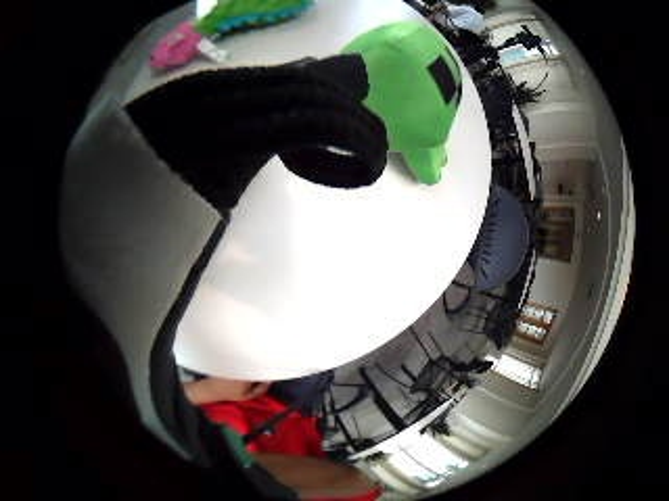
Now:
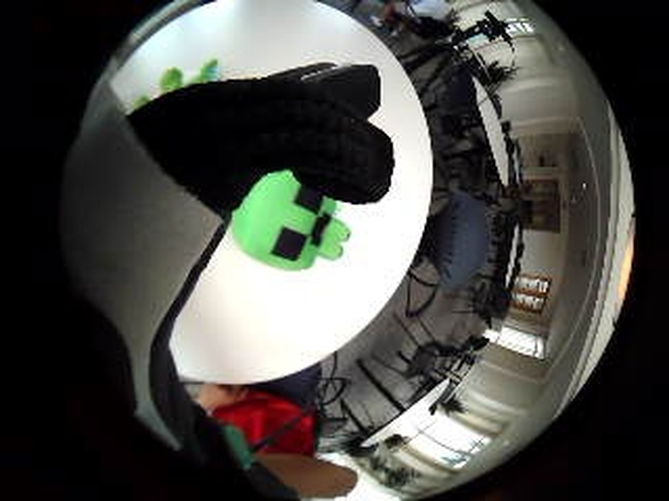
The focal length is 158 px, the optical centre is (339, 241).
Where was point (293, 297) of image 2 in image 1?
[360, 238]
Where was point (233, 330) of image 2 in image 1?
[253, 279]
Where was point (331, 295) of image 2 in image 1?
[405, 247]
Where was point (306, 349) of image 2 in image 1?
[357, 327]
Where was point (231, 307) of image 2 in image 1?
[261, 237]
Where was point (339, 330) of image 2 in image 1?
[404, 303]
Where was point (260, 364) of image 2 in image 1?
[282, 345]
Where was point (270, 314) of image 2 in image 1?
[322, 258]
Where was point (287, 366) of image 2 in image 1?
[323, 353]
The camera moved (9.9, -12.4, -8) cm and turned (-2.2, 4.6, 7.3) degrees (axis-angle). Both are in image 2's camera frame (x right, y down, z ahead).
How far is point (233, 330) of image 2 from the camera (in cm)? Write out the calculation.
Match in image 1: (253, 279)
Lens distortion: too large to triangulate
Depth: about 24.5 cm
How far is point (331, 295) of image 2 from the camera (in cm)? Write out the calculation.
Match in image 1: (405, 247)
Lens distortion: small
With the camera's turn undone = (405, 247) rotated by (2.2, -4.6, -7.3) degrees = (390, 233)
Parallax in y = 233 - 295 = -62 px
Pixels from centre = 233 - 241 = -8 px
Depth = (focal length * move down - pixels from centre * move ahead) / parallax = (158 * (-12.4) - (-8) * (-8)) / (-62) = (-1959.2 - 64) / (-62) = -2023.2 / (-62) = 32.6 cm
